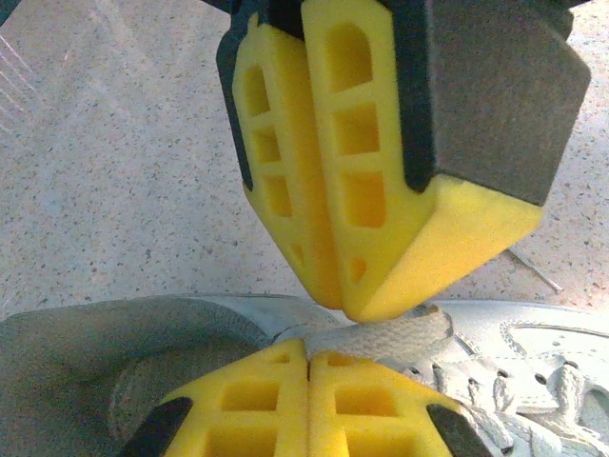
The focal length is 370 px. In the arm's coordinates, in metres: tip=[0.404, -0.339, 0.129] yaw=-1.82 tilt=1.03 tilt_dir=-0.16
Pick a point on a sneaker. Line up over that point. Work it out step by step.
Sneaker: pixel (88, 370)
Going straight down, the gripper lands at: (343, 411)
Gap right in the picture ~ -0.087 m
Gap up in the picture ~ 0.006 m
Picture right, in the arm's axes = (cos(yaw), sin(yaw)) = (cos(-1.82), sin(-1.82)) = (-0.247, -0.969)
Picture up, in the arm's axes = (-sin(yaw), cos(yaw)) = (0.969, -0.247)
Move = gap right * picture right + gap up * picture up = -0.087 * (-0.247, -0.969) + 0.006 * (0.969, -0.247) = (0.027, 0.083) m
Target = tip + move = (0.404, -0.339) + (0.027, 0.083) = (0.431, -0.256) m
Length of the move = sqrt(0.027**2 + 0.083**2) = 0.087 m
Lined up before moving (within 0.02 m)? 0.087 >= 0.02, so no
